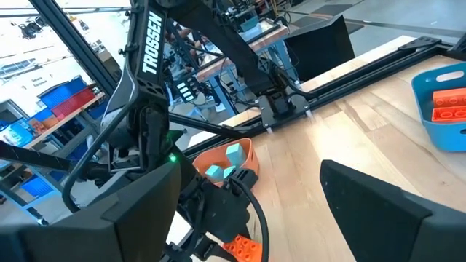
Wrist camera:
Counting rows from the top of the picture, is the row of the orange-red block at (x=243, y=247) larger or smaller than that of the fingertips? larger
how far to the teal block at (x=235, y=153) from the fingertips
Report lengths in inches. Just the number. 15.4
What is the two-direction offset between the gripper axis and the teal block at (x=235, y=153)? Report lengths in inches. 0.1 to the left, 6.6 down
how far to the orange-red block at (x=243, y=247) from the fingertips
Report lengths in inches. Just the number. 11.1
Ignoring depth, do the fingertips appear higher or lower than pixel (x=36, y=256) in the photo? higher
